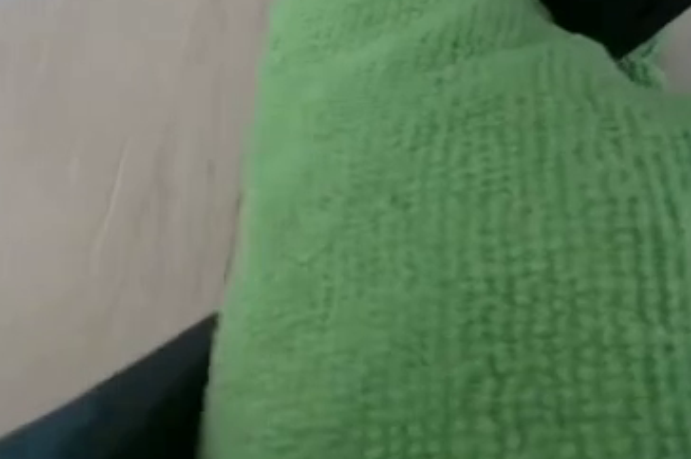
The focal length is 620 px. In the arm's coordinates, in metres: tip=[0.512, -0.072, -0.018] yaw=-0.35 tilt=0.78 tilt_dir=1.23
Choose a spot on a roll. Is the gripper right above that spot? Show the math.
Roll: pixel (483, 291)
Going straight down, the gripper lands at: (389, 358)
Gap right in the picture ~ 0.009 m
Gap up in the picture ~ -0.001 m
Picture right, in the arm's axes = (cos(yaw), sin(yaw)) = (cos(-0.35), sin(-0.35)) = (0.939, -0.343)
Picture up, in the arm's axes = (-sin(yaw), cos(yaw)) = (0.343, 0.939)
Move = gap right * picture right + gap up * picture up = 0.009 * (0.939, -0.343) + (-0.001) * (0.343, 0.939) = (0.008, -0.004) m
New position = tip + move = (0.512, -0.072) + (0.008, -0.004) = (0.520, -0.076) m
Distance to move = sqrt(0.008**2 + (-0.004)**2) = 0.009 m
Lined up (within 0.02 m)? 0.009 < 0.02, so yes
